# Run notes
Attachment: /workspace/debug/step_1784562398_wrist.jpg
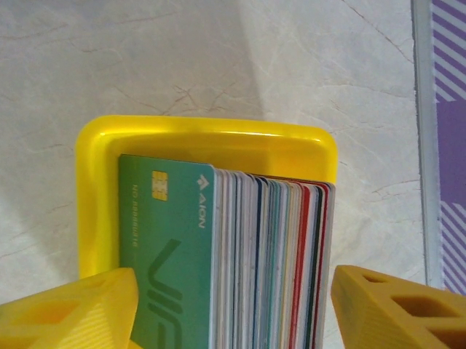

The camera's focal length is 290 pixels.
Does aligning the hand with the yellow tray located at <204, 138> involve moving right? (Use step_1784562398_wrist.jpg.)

no

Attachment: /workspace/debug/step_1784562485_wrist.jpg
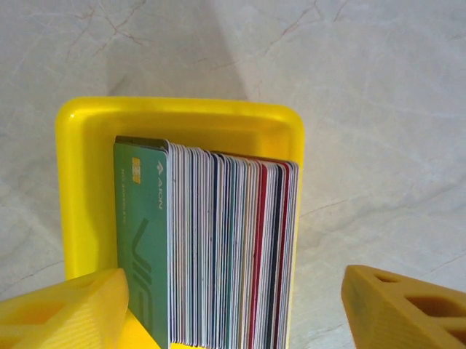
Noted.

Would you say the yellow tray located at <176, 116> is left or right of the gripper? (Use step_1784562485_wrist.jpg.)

left

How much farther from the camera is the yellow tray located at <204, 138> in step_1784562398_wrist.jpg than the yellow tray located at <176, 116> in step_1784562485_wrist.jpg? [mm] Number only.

24

